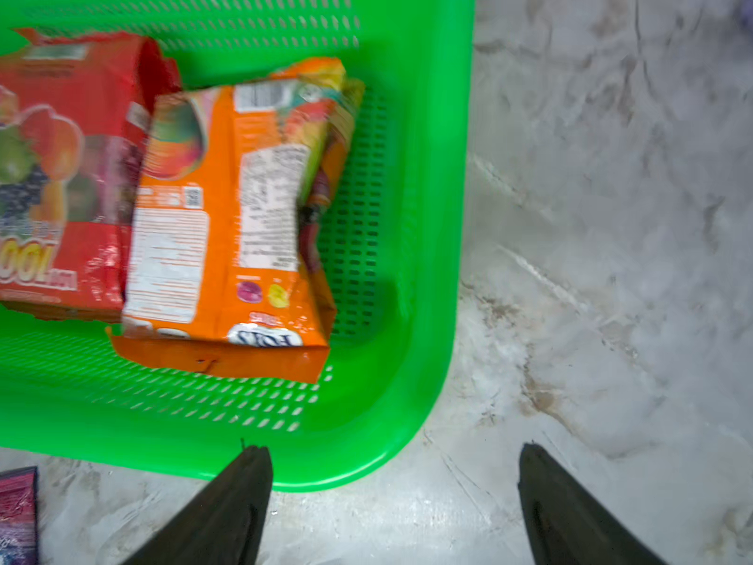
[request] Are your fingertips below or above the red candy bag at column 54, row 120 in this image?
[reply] The fingertips appear below the red candy bag at column 54, row 120 in the image.
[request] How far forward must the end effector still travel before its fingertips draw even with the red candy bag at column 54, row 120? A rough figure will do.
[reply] Close to 15 centimeters.
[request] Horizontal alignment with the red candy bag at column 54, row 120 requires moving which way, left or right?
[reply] My answer: left.
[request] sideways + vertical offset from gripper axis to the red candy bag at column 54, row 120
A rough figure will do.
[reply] Shift 21 centimeters left and 8 centimeters up.
